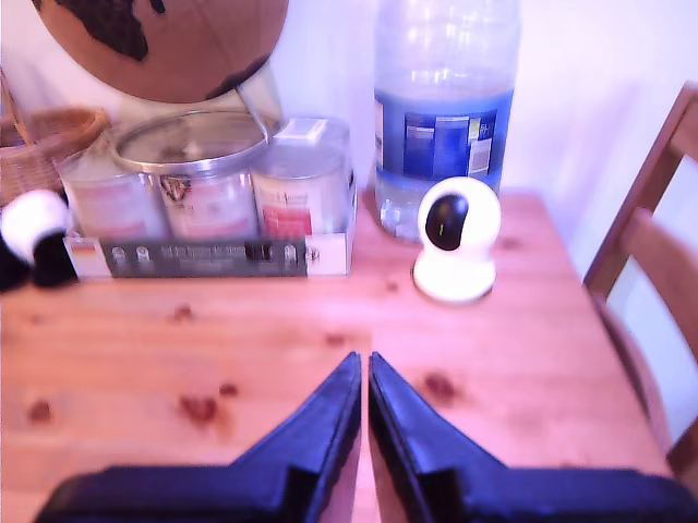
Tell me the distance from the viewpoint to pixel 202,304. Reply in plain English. That's 51.9 centimetres.
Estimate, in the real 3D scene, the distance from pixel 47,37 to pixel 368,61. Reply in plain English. Roughly 43.8 centimetres in a straight line.
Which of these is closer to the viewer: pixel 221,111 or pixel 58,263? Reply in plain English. Pixel 58,263, I think.
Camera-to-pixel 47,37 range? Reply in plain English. Somewhere near 66.8 centimetres.
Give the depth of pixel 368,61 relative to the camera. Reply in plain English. Roughly 62.5 centimetres from the viewpoint.
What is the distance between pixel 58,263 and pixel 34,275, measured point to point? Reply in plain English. Estimated: 3.4 centimetres.
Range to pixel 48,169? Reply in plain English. 60.7 centimetres, roughly.
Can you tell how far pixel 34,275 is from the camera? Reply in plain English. Approximately 55.8 centimetres.
